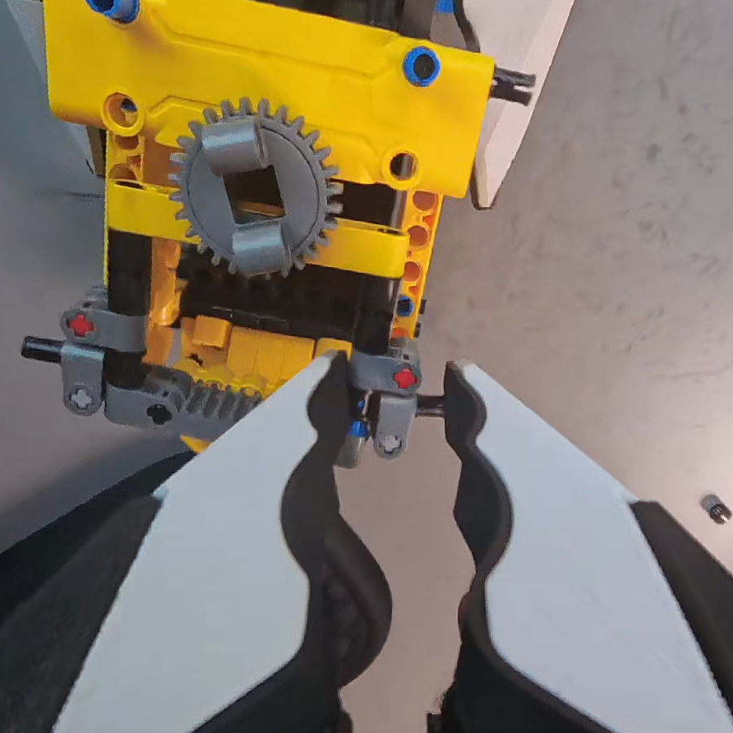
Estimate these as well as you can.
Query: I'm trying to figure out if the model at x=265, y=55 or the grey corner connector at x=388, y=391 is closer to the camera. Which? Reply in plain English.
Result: The model is closest.
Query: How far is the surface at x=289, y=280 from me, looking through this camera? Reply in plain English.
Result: 0.145 metres.
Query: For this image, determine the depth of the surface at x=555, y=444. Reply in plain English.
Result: 0.103 metres or so.
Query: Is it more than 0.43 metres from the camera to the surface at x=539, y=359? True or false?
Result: False.
